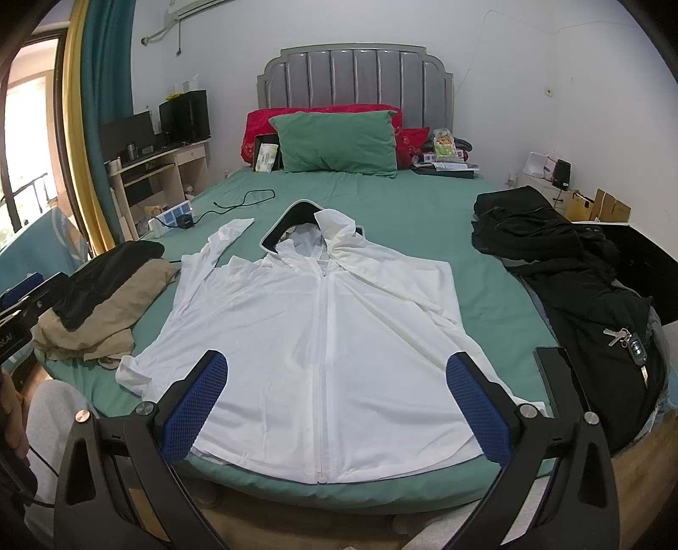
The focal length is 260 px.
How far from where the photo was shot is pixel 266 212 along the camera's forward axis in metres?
0.856

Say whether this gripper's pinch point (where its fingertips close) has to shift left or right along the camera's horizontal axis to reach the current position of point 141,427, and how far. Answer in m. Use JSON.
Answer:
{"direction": "left", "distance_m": 0.060}

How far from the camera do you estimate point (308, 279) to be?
20.27 inches

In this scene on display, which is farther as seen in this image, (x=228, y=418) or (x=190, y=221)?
(x=190, y=221)

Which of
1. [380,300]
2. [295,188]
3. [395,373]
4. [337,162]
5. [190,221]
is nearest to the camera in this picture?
[395,373]

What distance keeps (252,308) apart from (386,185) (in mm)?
844

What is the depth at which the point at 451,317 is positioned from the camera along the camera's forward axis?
399mm

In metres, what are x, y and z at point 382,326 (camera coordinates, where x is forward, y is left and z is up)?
(0.414, -0.073, -0.074)

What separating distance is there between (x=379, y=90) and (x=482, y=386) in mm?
2018

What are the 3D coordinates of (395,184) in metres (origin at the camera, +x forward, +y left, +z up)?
(1.083, -0.260, 0.426)

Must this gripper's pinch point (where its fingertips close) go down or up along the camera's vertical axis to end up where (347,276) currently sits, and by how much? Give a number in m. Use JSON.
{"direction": "up", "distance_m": 0.046}

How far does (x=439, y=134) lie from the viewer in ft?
4.237

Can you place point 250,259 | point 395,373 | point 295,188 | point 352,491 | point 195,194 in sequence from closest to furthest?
point 352,491 < point 395,373 < point 250,259 < point 295,188 < point 195,194

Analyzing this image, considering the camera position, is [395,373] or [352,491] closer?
[352,491]

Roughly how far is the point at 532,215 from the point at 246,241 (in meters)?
0.813

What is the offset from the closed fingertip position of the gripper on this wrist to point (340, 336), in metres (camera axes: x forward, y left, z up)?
(0.274, -0.005, -0.050)

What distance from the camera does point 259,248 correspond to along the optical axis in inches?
25.47

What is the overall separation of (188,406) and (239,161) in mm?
2274

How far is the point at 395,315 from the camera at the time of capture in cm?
42.3

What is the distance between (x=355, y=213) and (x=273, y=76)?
62.24 inches

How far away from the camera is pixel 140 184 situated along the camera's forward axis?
1.538 m

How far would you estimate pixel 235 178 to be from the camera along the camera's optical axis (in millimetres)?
1325

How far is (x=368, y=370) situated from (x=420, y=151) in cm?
137.1

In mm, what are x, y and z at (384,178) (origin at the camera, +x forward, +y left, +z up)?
(1157, -224, 481)

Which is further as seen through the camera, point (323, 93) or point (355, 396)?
point (323, 93)

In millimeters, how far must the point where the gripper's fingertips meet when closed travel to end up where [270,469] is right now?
218

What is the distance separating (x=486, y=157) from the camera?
5.664 feet
